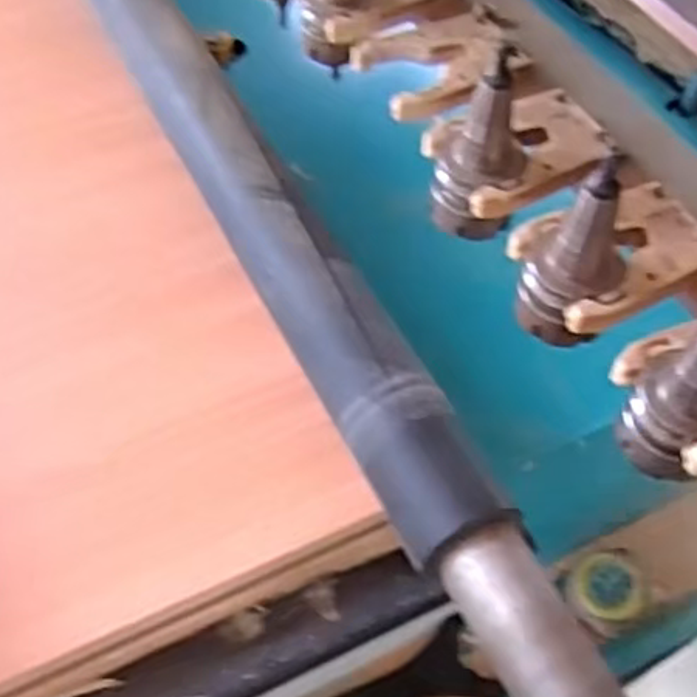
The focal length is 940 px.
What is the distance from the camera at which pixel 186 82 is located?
2.353 ft

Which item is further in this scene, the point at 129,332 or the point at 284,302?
the point at 129,332

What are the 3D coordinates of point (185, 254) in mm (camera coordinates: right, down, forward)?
(-130, -74, 738)

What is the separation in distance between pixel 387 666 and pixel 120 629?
0.785 feet

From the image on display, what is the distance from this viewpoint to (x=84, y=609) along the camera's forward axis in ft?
1.962

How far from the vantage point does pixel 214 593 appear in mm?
612

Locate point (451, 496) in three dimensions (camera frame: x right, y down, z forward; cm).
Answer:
(5.8, 8.4, 54.1)

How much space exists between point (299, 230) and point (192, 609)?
0.850 ft

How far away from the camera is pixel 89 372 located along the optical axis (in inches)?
26.69

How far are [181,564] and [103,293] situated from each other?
0.221 metres

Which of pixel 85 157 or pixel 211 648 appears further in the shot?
pixel 85 157

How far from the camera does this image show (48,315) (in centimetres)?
69.7

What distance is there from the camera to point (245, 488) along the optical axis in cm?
64.3

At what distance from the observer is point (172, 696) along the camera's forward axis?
57.8 cm

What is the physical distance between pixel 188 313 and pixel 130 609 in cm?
22.2

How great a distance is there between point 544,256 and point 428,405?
12.2 centimetres

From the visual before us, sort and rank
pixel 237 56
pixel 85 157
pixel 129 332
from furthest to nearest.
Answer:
pixel 237 56, pixel 85 157, pixel 129 332

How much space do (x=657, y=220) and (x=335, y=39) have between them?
246 mm

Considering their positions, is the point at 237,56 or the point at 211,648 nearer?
the point at 211,648

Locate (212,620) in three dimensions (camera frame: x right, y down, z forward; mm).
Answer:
(-87, 174, 606)

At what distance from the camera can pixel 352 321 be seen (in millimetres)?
596

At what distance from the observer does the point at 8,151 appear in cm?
79.9

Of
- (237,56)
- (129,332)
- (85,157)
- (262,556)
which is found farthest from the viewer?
(237,56)
